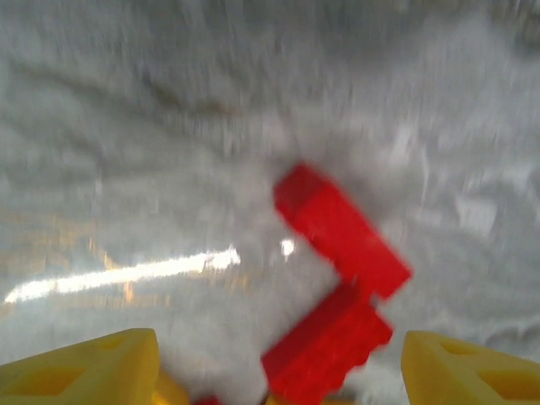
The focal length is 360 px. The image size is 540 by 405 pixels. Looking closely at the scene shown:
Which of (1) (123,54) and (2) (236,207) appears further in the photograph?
(2) (236,207)

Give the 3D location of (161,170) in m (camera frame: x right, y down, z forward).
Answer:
(-0.043, -0.013, 0.140)

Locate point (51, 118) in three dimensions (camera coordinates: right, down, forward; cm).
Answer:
(-7.7, -2.9, 12.3)

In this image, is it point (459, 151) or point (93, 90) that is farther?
point (459, 151)

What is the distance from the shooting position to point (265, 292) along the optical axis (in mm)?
173

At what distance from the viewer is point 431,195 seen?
0.182 meters

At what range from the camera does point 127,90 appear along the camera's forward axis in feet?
0.418

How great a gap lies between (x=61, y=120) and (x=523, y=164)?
0.733 feet

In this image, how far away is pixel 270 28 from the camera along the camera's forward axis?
134 millimetres

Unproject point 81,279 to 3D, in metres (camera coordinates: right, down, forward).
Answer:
(-0.078, 0.032, 0.146)

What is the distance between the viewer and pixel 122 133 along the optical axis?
13.2 centimetres

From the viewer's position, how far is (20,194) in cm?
12.9

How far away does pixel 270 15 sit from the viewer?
133 mm

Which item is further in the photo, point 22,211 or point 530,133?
point 530,133

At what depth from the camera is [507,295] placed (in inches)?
8.97

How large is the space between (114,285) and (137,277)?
10 mm

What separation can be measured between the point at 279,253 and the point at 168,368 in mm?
80

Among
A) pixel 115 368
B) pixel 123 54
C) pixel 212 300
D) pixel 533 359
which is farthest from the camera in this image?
pixel 533 359

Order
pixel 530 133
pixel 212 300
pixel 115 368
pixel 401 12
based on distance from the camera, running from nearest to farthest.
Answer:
pixel 115 368, pixel 401 12, pixel 212 300, pixel 530 133

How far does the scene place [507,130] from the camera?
0.182m

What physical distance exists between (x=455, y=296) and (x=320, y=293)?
9.3 centimetres

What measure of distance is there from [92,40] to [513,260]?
250 mm

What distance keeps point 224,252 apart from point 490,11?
0.524 ft
